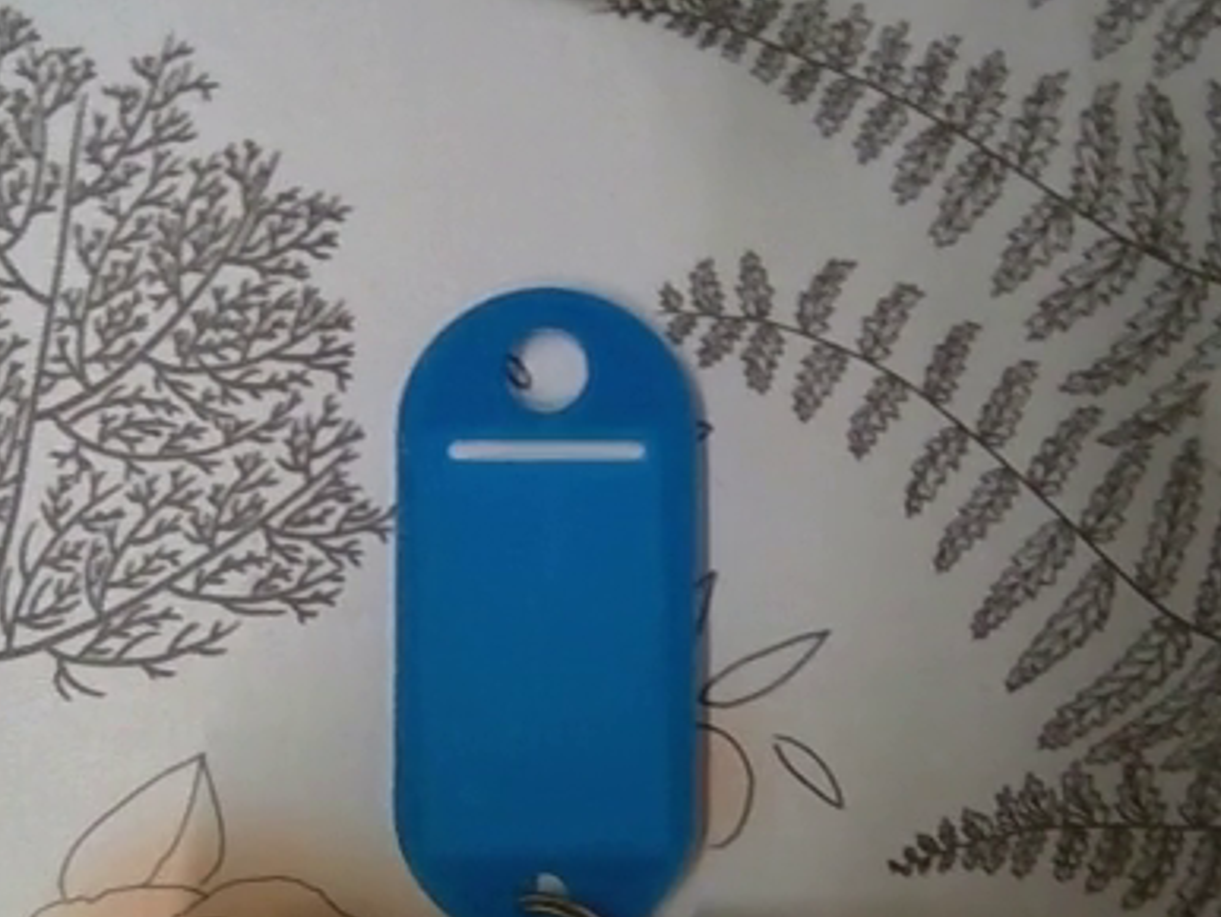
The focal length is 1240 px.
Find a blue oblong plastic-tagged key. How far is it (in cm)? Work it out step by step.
Location: (539, 605)
Edge pixels: (396, 619), (703, 619)
Size in the image = 703 - 396 = 307 px
Actual size ~ 2.3 cm
Depth = focal length * actual size / size in the image = 1240 * 2.3 / 307 = 9.3 cm
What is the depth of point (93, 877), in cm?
9.8
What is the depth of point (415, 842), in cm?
9.3
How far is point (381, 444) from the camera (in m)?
0.095
